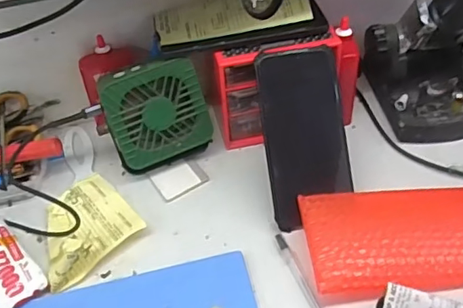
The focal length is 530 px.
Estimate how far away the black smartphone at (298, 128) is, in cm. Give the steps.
Edge pixels: (276, 52), (301, 226)
Real size across the line of sight ≈ 16.9 cm
Apparent size = √((301 - 276)² + (226 - 52)²) = 176 px
Distance from the camera = focal length · real size / apparent size = 530 · 16.9 / 176 = 50.9 cm
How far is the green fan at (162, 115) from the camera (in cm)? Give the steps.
Edge pixels: (137, 65), (171, 161)
Real size across the line of sight ≈ 10.7 cm
Apparent size = √((171 - 137)² + (161 - 65)²) = 102 px
Distance from the camera = focal length · real size / apparent size = 530 · 10.7 / 102 = 55.6 cm
